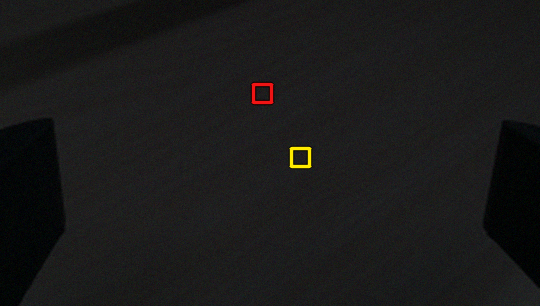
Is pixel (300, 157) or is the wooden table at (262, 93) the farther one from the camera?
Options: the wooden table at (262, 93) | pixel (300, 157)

the wooden table at (262, 93)

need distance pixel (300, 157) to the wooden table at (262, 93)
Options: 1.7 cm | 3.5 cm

3.5 cm

